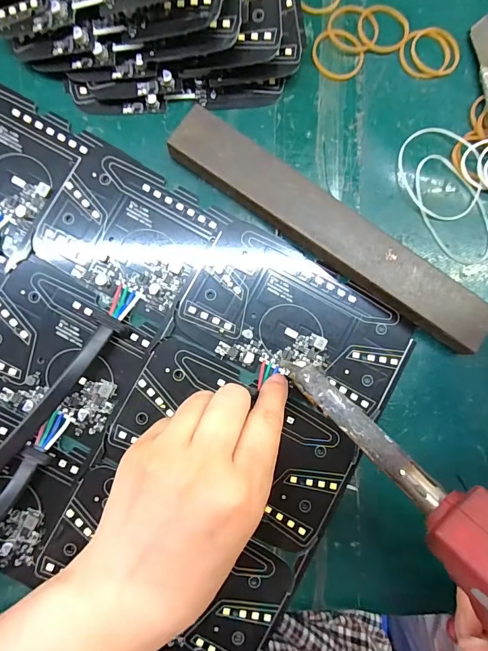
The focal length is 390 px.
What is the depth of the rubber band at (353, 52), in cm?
23.8
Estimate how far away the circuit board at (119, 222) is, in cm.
22.7
